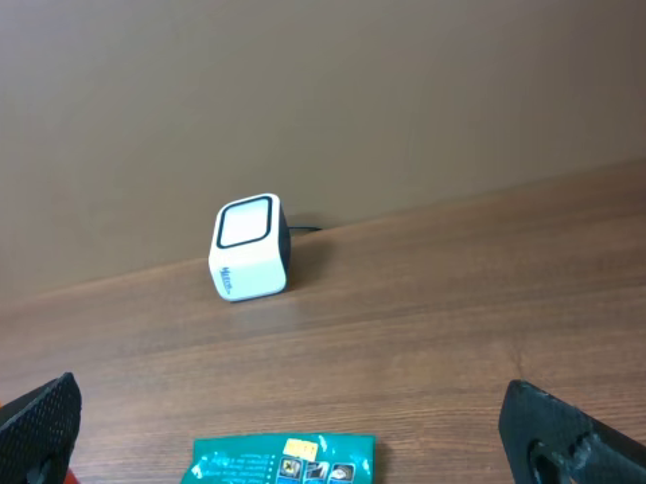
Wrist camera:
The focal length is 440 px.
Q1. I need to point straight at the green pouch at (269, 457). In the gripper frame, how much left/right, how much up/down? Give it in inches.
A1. left by 0.6, then down by 7.0

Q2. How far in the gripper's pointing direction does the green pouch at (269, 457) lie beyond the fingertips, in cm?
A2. 12.8

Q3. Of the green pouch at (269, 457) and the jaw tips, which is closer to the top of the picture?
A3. the jaw tips

